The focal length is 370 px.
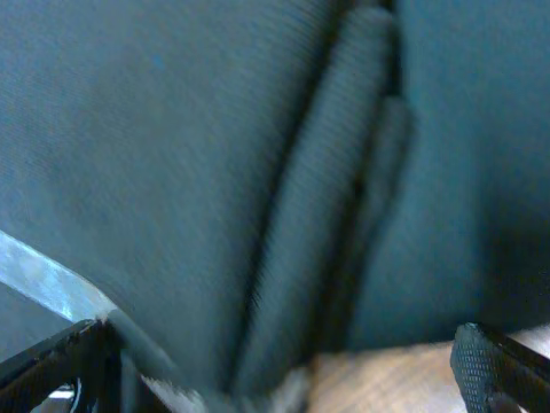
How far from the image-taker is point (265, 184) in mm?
105

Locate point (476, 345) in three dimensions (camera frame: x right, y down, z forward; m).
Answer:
(0.046, 0.032, 0.084)

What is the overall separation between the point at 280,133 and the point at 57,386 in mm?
80

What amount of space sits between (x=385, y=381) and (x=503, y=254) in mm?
52

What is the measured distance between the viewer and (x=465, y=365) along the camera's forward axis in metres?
0.089

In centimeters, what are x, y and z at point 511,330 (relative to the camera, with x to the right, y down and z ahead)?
(6.4, 3.4, 10.0)

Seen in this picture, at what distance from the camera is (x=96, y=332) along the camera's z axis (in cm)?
9.2

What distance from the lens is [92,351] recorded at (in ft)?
0.292

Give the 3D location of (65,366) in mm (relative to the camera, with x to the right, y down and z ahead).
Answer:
(-44, 34, 78)

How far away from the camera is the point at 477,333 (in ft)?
0.275

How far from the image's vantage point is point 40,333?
0.398 ft

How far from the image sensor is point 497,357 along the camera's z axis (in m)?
0.076

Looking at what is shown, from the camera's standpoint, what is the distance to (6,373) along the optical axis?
65mm

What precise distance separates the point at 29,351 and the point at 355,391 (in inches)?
3.60

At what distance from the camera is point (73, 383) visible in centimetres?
8.2
